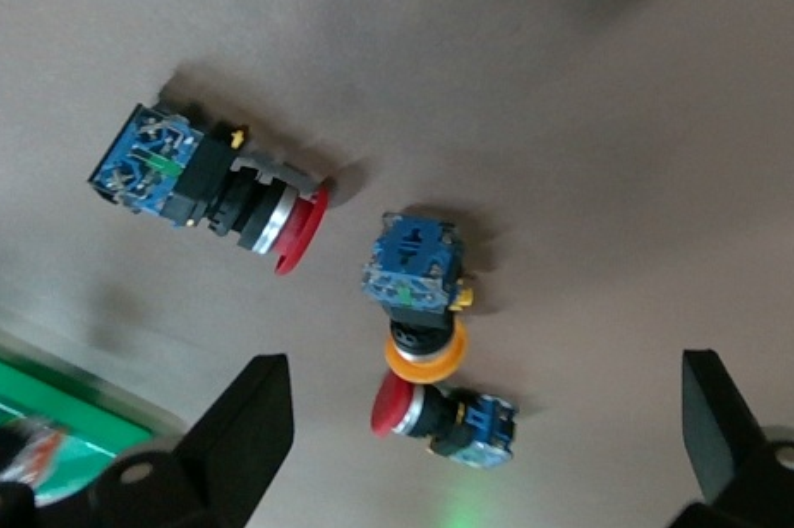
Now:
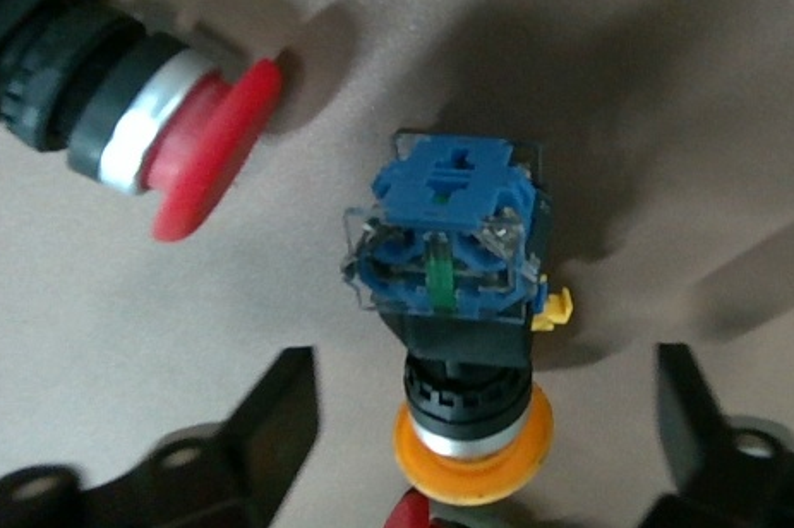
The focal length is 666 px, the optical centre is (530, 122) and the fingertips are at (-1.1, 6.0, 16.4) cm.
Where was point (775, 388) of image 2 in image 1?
[586, 329]
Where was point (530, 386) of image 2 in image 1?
[453, 331]
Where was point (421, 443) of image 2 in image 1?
[398, 354]
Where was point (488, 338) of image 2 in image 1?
[427, 316]
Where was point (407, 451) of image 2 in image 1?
[392, 357]
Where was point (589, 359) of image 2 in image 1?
[490, 311]
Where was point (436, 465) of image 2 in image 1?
[406, 364]
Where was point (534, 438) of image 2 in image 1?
[455, 352]
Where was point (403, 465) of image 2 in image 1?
[391, 363]
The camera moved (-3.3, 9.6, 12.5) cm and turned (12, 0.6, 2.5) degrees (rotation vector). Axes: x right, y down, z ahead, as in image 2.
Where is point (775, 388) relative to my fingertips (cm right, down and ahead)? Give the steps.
Match in image 1: (586, 329)
Lens distortion: small
Corrected for the turn = (586, 329) rotated by (-12, -0.6, -2.5) degrees = (597, 492)
Parallax in x = 597 - 775 = -178 px
Pixels from centre = 597 - 530 = 67 px
Depth = (focal length * move right - pixels from centre * move ahead) / parallax = (666 * (-3.3) - 67 * 12.5) / (-178) = (-2197.8 - 837.5) / (-178) = -3035.3 / (-178) = 17.1 cm
Right of the camera = (x - centre x) * depth / focal length = (775 - 530) * 17.1 / 666 = 6.3 cm
Down from the camera = (y - centre y) * depth / focal length = (388 - 122) * 17.1 / 666 = 6.8 cm
Offset = (right, down, depth) - fingertips = (6.3, 6.8, 17.1) - (-1.1, 6.0, 16.4) = (7.4, 0.8, 0.7) cm
Between the fingers? no
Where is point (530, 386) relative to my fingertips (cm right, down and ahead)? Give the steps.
Match in image 1: (453, 331)
Lens distortion: small
Corrected for the turn = (453, 331) rotated by (-12, -0.6, -2.5) degrees = (451, 502)
Parallax in y = 502 - 386 = 116 px
Pixels from centre = 502 - 122 = 380 px
Depth = (focal length * move down - pixels from centre * move ahead) / parallax = (666 * 9.6 - 380 * 12.5) / 116 = (6393.6 - 4750) / 116 = 1643.6 / 116 = 14.2 cm
Right of the camera = (x - centre x) * depth / focal length = (530 - 530) * 14.2 / 666 = 0.0 cm
Down from the camera = (y - centre y) * depth / focal length = (386 - 122) * 14.2 / 666 = 5.6 cm
Offset = (right, down, depth) - fingertips = (0.0, 5.6, 14.2) - (-1.1, 6.0, 16.4) = (1.1, -0.4, -2.2) cm
Between the fingers? yes
